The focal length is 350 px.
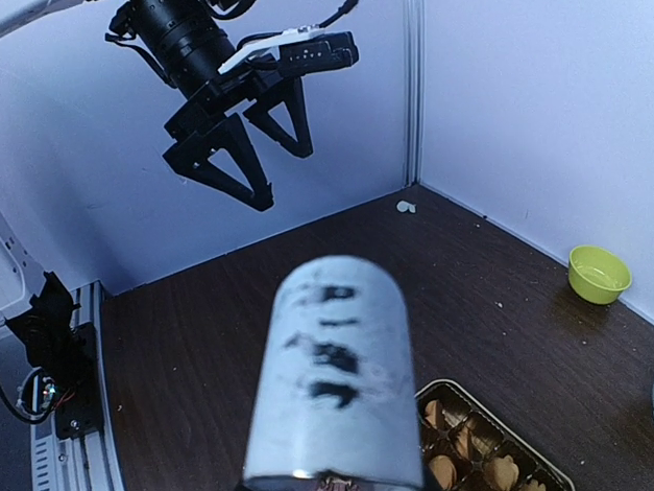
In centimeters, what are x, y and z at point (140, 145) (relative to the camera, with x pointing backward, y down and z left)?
(-50.3, -16.0, 30.2)

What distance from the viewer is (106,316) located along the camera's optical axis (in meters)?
0.487

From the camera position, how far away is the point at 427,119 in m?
0.733

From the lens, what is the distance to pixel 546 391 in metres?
0.337

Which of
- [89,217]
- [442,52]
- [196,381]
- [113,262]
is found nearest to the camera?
[196,381]

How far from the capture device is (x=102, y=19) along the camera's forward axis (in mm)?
373

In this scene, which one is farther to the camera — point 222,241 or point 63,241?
point 222,241

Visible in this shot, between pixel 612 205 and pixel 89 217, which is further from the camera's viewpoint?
pixel 89 217

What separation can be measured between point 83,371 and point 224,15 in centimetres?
44.9

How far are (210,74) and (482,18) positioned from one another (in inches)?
21.23

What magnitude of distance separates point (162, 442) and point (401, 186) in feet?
2.381

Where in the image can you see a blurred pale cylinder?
(333,382)

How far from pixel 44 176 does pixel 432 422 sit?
631 millimetres

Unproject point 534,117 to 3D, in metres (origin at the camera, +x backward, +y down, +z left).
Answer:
(-0.505, -0.218, -0.353)

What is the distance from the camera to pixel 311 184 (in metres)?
0.706

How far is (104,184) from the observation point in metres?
0.498

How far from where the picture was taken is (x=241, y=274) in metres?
0.559

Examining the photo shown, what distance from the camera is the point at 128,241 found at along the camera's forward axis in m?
0.564
